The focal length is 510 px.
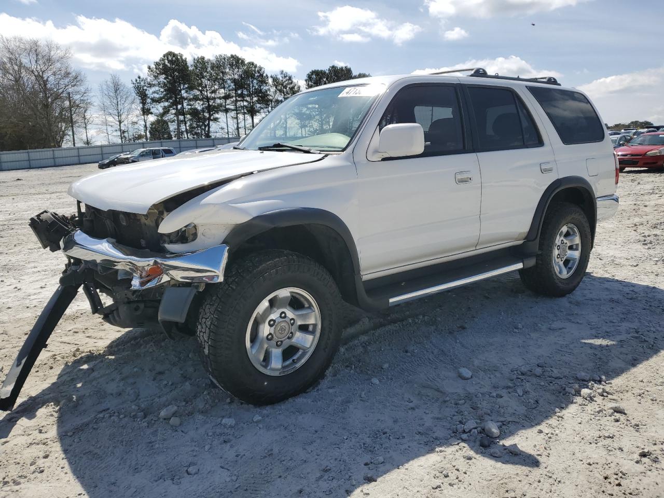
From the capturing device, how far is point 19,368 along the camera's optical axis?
3.32 m

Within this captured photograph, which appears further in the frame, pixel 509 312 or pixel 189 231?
pixel 509 312

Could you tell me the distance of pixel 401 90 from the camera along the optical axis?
3854 millimetres

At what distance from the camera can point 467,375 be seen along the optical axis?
3.58m

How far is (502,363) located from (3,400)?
3.40 m

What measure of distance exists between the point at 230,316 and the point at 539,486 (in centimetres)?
184

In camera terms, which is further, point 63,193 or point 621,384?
point 63,193

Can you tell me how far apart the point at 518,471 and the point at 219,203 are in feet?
7.01

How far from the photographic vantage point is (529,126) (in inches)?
188

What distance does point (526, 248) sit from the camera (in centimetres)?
474

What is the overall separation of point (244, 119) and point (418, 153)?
196 feet

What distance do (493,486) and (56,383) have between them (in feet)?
9.80

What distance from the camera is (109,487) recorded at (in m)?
2.56

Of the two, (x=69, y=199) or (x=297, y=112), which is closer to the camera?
(x=297, y=112)

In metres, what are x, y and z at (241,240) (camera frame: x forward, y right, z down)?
(2.95, -0.53, -0.05)

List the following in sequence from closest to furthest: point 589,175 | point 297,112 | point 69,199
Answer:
point 297,112 < point 589,175 < point 69,199

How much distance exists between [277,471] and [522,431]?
56.1 inches

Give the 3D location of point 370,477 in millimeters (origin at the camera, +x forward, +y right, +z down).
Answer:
(2578, 194, 1163)

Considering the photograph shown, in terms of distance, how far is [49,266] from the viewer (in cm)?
675

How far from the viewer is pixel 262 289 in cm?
303

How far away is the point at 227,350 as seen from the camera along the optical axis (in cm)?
295

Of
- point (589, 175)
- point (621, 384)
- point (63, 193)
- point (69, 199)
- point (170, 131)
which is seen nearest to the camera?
point (621, 384)

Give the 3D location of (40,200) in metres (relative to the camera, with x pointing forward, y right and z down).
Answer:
(15.16, -8.72, -1.45)
